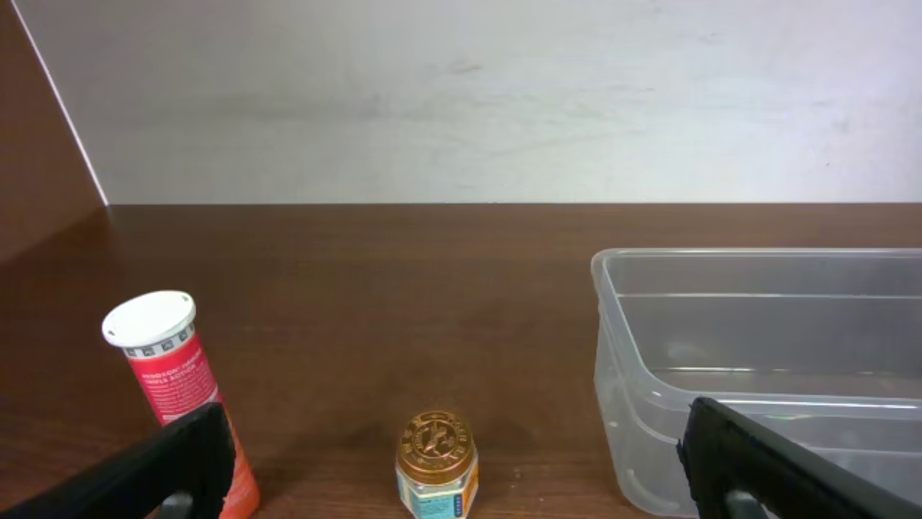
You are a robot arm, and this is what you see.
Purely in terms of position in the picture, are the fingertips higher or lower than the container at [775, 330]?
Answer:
Lower.
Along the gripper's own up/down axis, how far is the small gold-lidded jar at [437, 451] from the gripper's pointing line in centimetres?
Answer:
Down: 12.0 centimeters.
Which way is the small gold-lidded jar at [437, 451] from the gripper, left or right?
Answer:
Left.
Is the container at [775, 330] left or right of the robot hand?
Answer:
Right.
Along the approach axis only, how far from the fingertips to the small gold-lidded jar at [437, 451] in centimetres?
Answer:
10.0 centimeters.
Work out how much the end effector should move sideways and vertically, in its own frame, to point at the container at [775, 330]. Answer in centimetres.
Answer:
Right: 21.2 centimeters and down: 10.9 centimeters.
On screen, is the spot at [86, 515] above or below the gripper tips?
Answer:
Below.
